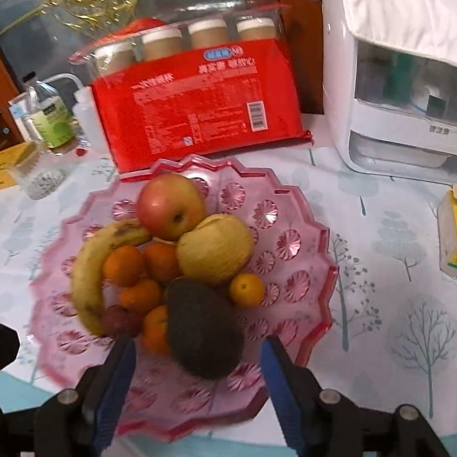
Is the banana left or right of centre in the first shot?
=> Left
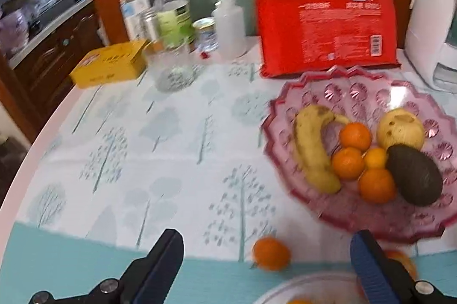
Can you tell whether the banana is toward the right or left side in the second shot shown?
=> Right
